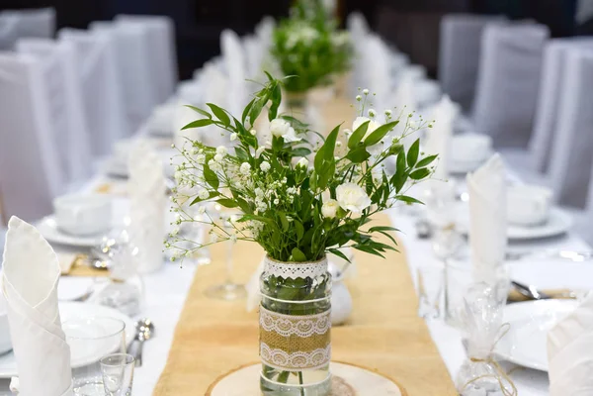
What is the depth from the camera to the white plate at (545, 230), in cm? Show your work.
Edge pixels: (509, 239), (571, 216)
Actual size parallel to the image plane ≈ 16.9 cm
Apparent size = sqrt((571 - 509)^2 + (239 - 216)^2) = 66 px
Focal length ≈ 900 px
Distance = focal length * actual size / apparent size = 900 * 16.9 / 66 = 230.5 cm
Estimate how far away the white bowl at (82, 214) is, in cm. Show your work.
Edge pixels: (54, 214), (111, 214)
Actual size parallel to the image plane ≈ 14.0 cm
Apparent size = 111 - 54 = 57 px
Distance = focal length * actual size / apparent size = 900 * 14.0 / 57 = 221.1 cm
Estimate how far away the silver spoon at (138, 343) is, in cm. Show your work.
Edge pixels: (150, 320), (135, 366)
Actual size parallel to the image plane ≈ 8.8 cm
Apparent size = sqrt((150 - 135)^2 + (366 - 320)^2) = 48 px
Distance = focal length * actual size / apparent size = 900 * 8.8 / 48 = 165.0 cm
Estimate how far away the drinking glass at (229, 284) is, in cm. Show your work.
Edge pixels: (235, 213), (217, 298)
Actual size parallel to the image plane ≈ 18.3 cm
Apparent size = sqrt((235 - 217)^2 + (298 - 213)^2) = 87 px
Distance = focal length * actual size / apparent size = 900 * 18.3 / 87 = 189.3 cm
